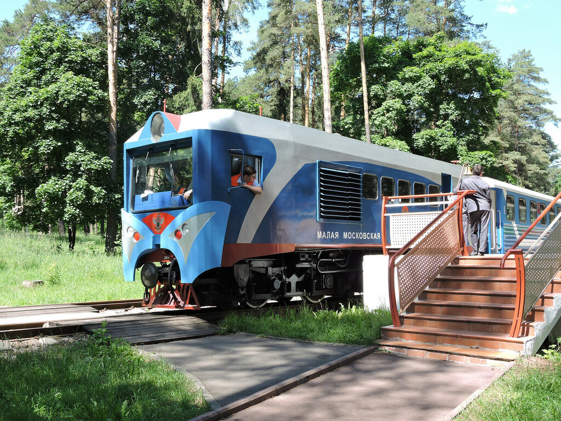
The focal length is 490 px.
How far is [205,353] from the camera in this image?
246 inches

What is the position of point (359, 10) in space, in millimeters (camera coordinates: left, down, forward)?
(-4489, -11354, 28000)

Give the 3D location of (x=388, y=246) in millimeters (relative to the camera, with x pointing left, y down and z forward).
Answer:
(-2177, 737, 9984)

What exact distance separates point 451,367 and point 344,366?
1243 millimetres

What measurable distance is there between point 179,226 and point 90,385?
3959 mm

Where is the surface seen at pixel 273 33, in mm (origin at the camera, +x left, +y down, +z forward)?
(498, -12876, 35875)

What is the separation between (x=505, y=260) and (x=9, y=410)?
6.05 meters

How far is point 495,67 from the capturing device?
2898 cm

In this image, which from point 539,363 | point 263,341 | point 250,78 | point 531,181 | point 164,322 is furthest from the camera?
point 531,181

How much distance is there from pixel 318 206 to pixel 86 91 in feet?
44.7

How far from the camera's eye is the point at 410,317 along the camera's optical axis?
23.4ft

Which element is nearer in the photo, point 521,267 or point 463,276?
point 521,267

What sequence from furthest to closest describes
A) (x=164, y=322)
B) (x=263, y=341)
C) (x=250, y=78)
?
(x=250, y=78) → (x=164, y=322) → (x=263, y=341)

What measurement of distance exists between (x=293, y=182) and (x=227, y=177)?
61.9 inches

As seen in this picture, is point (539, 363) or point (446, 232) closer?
point (539, 363)

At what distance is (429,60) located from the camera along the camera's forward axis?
2942cm

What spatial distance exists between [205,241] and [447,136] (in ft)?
75.1

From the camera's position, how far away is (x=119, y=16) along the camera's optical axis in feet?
74.0

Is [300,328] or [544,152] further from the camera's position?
[544,152]

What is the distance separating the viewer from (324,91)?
2003 centimetres

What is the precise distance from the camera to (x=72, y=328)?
7316 millimetres

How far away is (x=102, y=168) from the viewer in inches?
785

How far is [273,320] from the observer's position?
7.88m
